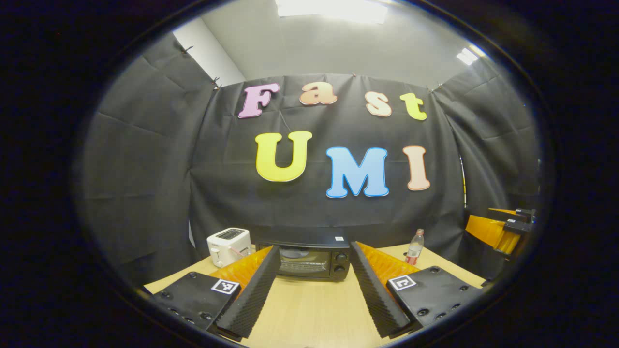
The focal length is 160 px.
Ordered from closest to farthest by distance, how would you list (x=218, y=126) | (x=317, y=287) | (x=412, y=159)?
(x=317, y=287) → (x=412, y=159) → (x=218, y=126)

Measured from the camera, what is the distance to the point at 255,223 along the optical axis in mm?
874

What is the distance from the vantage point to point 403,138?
890 millimetres

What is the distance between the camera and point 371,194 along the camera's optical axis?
85.6 cm

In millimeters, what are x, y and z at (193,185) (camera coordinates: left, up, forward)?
(818, -63, 863)

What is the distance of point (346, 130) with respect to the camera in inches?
36.46

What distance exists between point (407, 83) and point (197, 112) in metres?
1.858

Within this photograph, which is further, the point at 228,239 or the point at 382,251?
the point at 382,251

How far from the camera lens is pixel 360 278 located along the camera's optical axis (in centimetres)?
10.1

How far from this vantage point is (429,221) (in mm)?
784

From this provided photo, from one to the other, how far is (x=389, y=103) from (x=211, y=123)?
1407mm

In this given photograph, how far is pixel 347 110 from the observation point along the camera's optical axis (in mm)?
948

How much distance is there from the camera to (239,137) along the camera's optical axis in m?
0.955

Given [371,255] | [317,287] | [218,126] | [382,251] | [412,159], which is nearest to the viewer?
[371,255]

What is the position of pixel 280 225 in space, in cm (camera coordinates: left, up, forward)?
(17.4, -32.4, 86.8)

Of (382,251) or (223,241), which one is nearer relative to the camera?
(223,241)

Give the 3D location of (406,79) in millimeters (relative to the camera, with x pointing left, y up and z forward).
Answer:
(-1613, 1853, 1676)

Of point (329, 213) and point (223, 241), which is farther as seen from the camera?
point (329, 213)

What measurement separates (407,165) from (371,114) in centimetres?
45.9

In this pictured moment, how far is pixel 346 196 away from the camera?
2.838 feet

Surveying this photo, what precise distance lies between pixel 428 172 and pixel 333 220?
29.62 inches

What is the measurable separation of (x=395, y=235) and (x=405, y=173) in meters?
0.456

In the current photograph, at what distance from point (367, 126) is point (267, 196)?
81.4 centimetres
